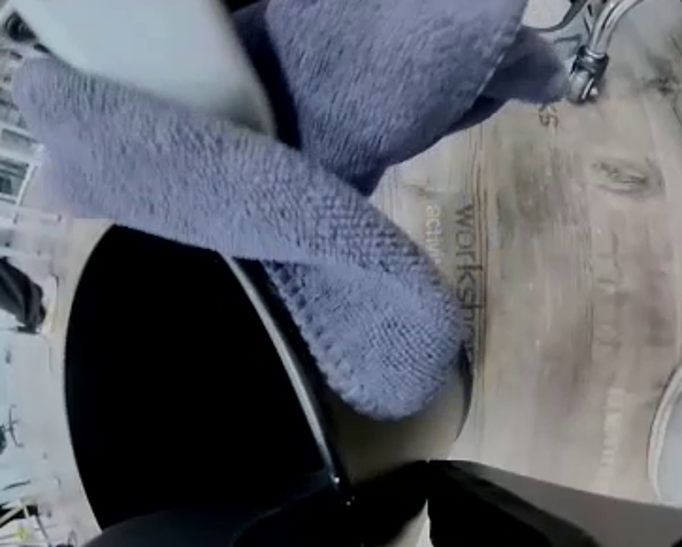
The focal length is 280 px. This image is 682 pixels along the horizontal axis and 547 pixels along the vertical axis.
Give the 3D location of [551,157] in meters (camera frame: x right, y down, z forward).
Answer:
(0.219, -0.137, 0.252)

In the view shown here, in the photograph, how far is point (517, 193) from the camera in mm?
264

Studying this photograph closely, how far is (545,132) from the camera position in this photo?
10.22 inches

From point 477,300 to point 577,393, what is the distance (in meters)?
0.139

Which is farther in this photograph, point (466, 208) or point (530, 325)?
point (466, 208)

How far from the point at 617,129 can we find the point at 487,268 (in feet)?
0.765

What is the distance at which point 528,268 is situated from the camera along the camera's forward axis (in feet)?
0.804

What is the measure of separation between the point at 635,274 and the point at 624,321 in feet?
0.165

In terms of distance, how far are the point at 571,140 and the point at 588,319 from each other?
201 mm

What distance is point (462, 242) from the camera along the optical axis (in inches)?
11.16

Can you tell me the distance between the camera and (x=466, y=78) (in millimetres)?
53

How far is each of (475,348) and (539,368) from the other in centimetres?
6.8

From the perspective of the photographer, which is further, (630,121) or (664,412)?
(630,121)

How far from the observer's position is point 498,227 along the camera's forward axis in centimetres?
26.8

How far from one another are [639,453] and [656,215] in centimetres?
25.1

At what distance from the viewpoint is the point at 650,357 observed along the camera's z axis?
164 millimetres

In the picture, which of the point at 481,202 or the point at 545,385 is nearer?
the point at 545,385

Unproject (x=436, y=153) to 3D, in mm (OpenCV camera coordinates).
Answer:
(106, -145, 318)

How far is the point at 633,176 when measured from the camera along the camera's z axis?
203mm

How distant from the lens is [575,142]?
24.1cm

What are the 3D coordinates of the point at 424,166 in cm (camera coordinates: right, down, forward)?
(9.4, -12.8, 32.2)
